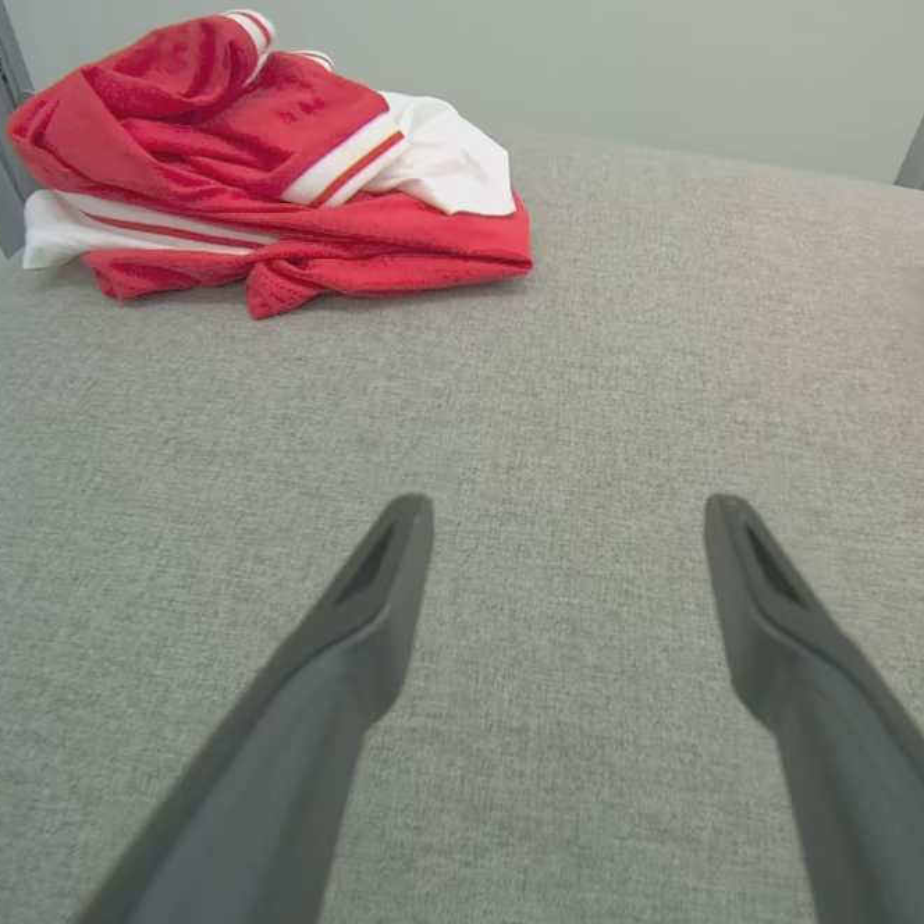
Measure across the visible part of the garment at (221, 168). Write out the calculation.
Physical size ≈ 19.4 cm
Opposite edges: (29, 200), (473, 127)
Apparent size = √((473 - 29)² + (200 - 127)²) = 450 px
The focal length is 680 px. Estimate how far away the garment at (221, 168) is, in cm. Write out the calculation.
Depth = focal length · physical size / apparent size = 680 · 19.4 / 450 = 29.3 cm
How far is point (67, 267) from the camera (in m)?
0.298
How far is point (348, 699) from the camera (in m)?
0.076
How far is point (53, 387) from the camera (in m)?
0.238
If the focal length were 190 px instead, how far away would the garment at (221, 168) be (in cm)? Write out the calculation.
Depth = focal length · physical size / apparent size = 190 · 19.4 / 450 = 8.2 cm
